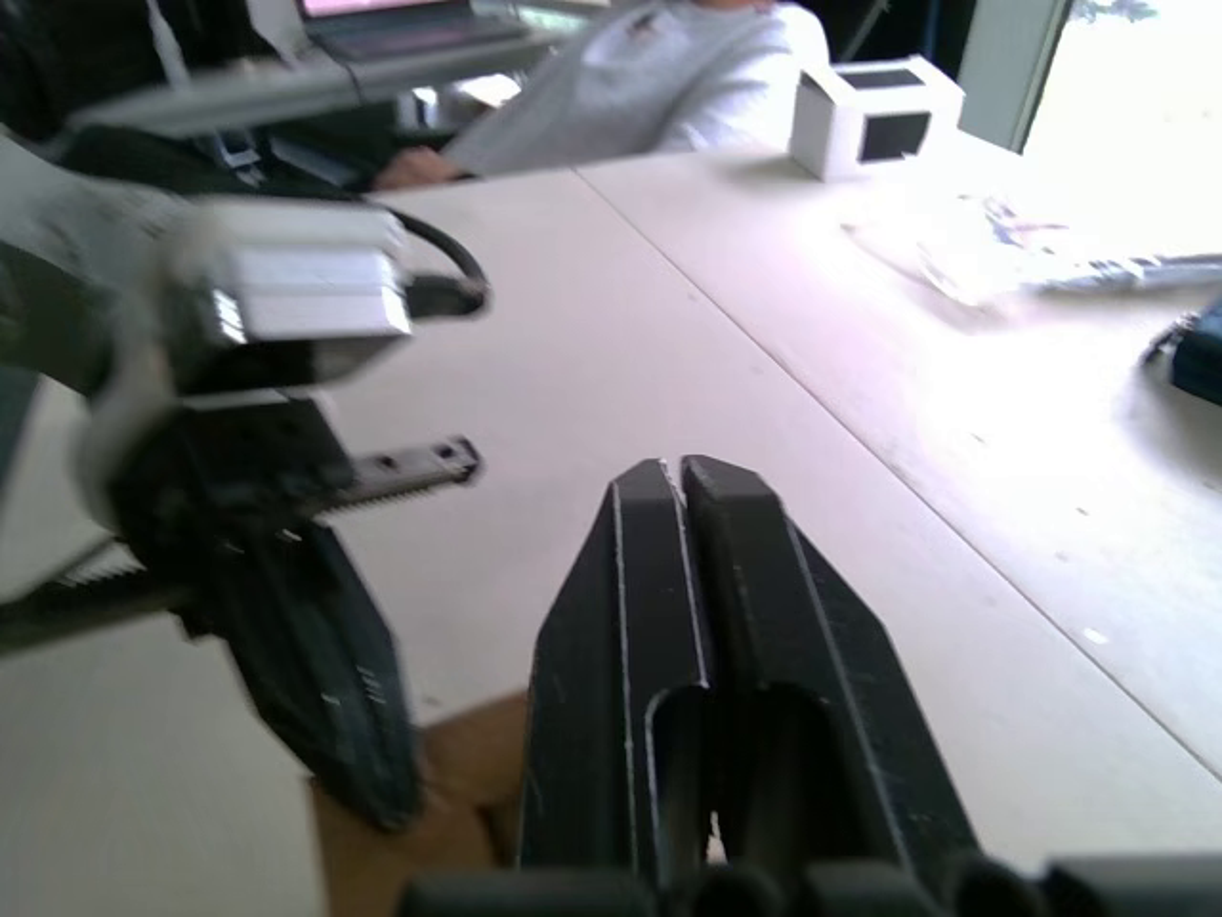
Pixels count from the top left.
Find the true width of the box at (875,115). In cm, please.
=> 9.4 cm, roughly.
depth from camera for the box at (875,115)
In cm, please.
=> Estimated at 61.2 cm.
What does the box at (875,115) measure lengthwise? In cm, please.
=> Somewhere around 13.9 cm.
